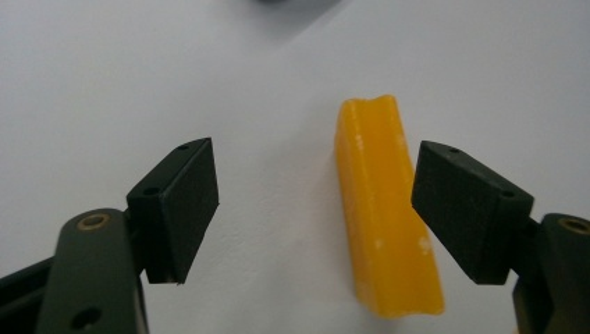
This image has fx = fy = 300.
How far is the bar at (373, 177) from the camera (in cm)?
14.4
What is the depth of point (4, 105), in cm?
24.1
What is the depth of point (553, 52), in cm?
24.5
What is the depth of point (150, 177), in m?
0.079
